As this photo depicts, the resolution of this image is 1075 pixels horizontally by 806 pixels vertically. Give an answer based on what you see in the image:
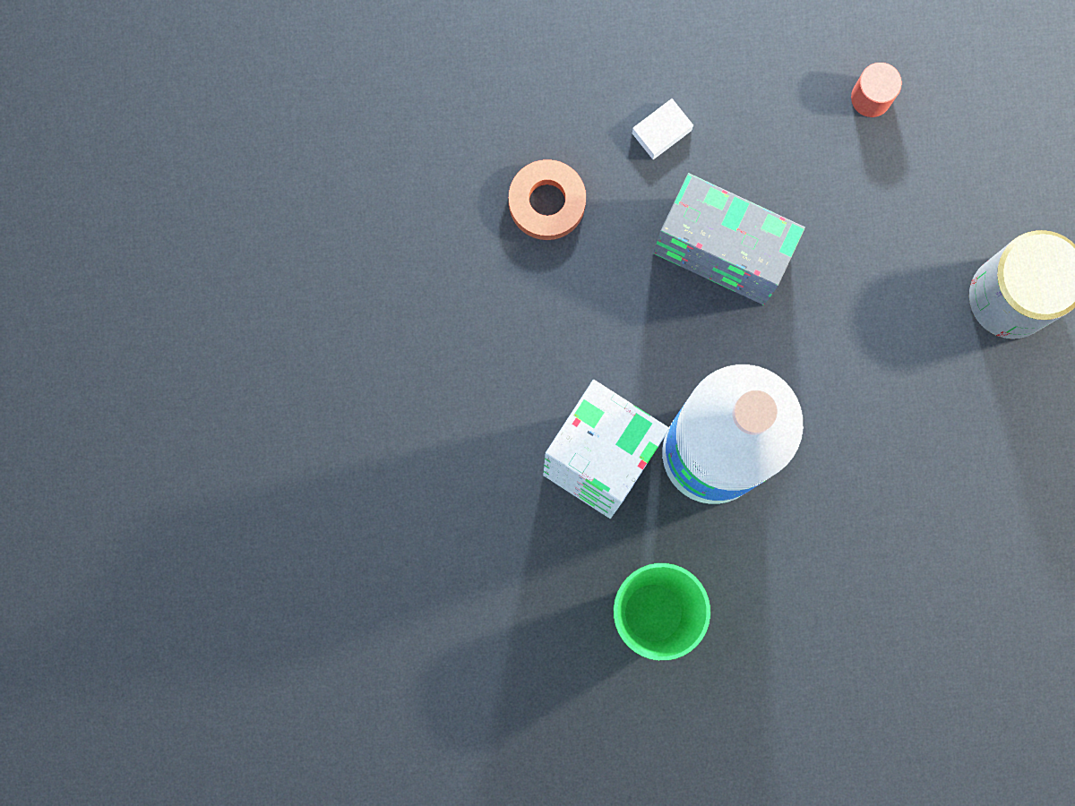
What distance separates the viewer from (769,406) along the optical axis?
4.387ft

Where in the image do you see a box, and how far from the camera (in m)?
[727, 239], 1.571 m

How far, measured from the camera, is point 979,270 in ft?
5.39

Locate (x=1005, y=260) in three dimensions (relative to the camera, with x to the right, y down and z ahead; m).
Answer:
(0.381, -0.116, 1.555)

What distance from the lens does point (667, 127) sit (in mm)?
1661

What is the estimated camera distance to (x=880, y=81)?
1.64 m

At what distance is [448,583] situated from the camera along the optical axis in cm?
163.1

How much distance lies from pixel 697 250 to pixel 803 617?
0.33m

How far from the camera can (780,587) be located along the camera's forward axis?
1632mm

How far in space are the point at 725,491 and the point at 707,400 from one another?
0.13 metres

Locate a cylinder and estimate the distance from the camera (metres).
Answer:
(876, 90), 1.636 metres

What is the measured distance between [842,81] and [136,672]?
0.80m

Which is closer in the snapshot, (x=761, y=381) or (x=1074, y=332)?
(x=761, y=381)

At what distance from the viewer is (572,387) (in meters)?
1.65

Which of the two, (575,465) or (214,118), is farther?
(214,118)

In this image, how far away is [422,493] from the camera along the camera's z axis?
1640 millimetres

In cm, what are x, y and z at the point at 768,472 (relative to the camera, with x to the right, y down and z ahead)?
(16.9, 5.1, 140.4)

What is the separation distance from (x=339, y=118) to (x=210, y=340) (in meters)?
0.23
